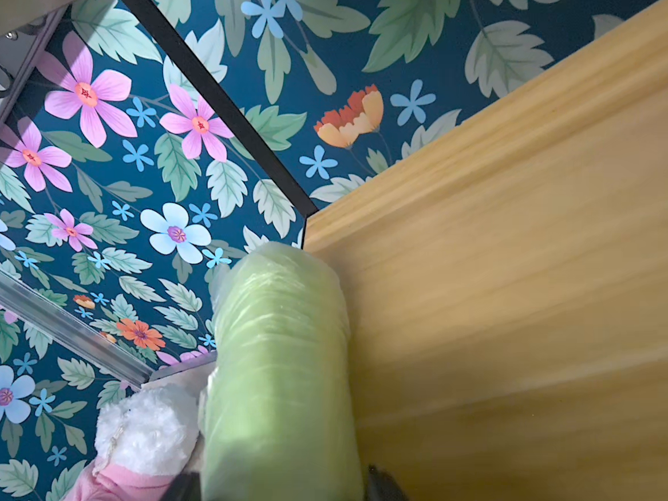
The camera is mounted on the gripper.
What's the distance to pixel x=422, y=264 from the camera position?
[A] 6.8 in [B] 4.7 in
[A] 6.8 in
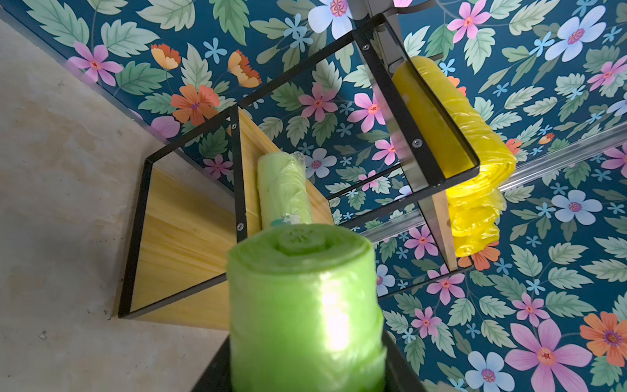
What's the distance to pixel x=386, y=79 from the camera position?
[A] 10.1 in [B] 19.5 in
[A] 10.1 in
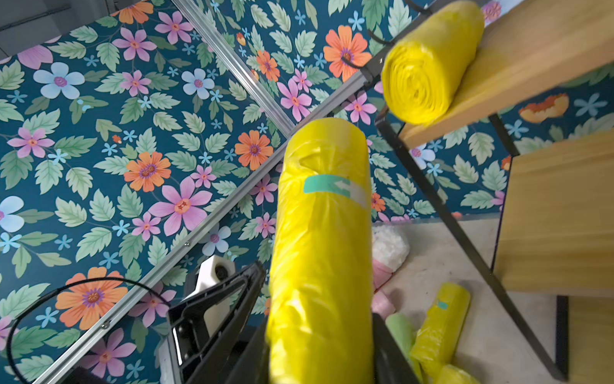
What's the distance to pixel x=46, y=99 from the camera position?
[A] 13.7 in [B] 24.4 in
[B] 24.4 in
